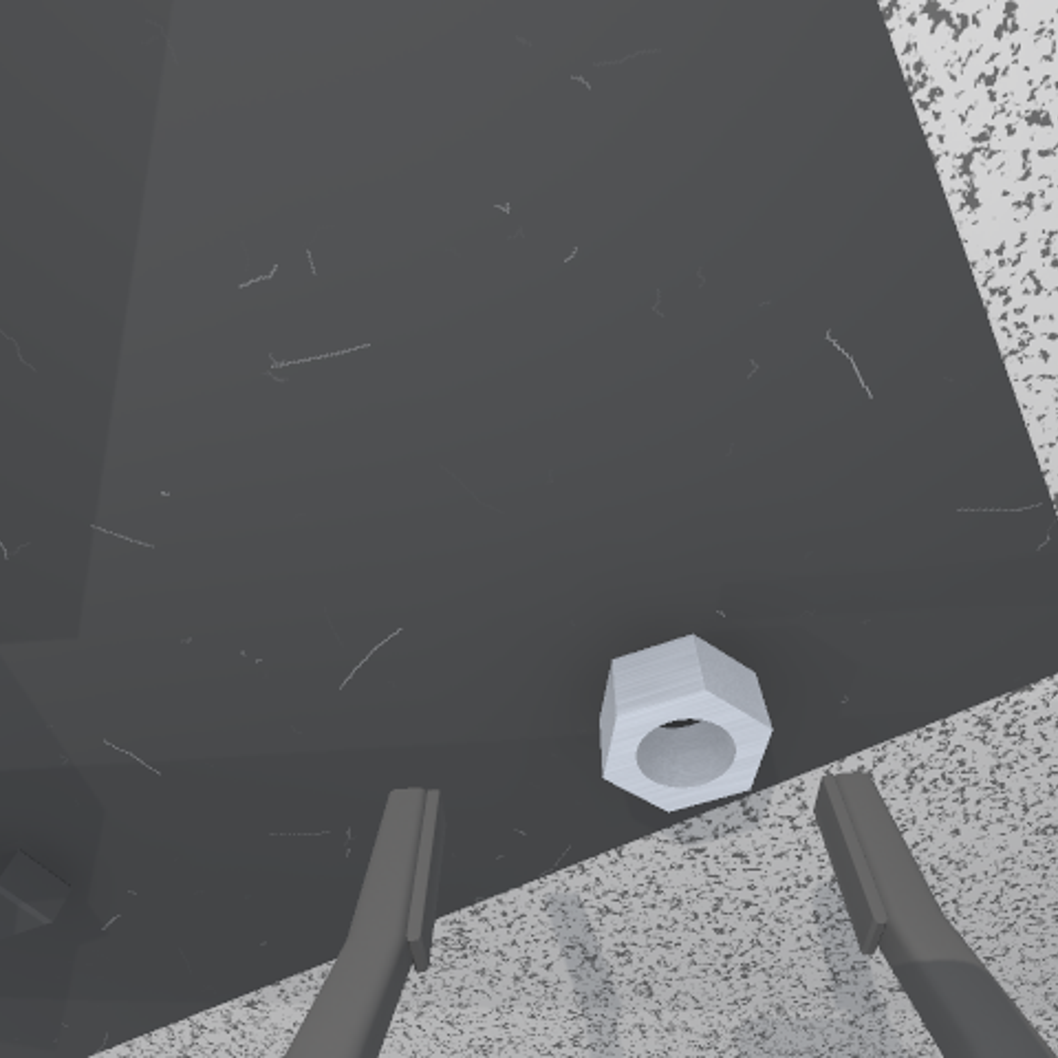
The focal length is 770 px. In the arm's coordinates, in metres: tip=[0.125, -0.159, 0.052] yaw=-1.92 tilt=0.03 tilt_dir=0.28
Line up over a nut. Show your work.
Nut: pixel (688, 750)
Going straight down, the gripper lands at: (614, 620)
Offset right in the picture ~ 0.017 m
Offset up in the picture ~ -0.032 m
Picture right, in the arm's axes = (cos(yaw), sin(yaw)) = (cos(-1.92), sin(-1.92)) = (-0.342, -0.940)
Picture up, in the arm's axes = (-sin(yaw), cos(yaw)) = (0.940, -0.342)
Move = offset right * picture right + offset up * picture up = 0.017 * (-0.342, -0.940) + (-0.032) * (0.940, -0.342) = (-0.036, -0.005) m
Goal = tip + move = (0.125, -0.159) + (-0.036, -0.005) = (0.089, -0.164) m
Distance to move = sqrt((-0.036)**2 + (-0.005)**2) = 0.036 m
Lined up to begin with (within 0.02 m)? 0.036 >= 0.02, so no
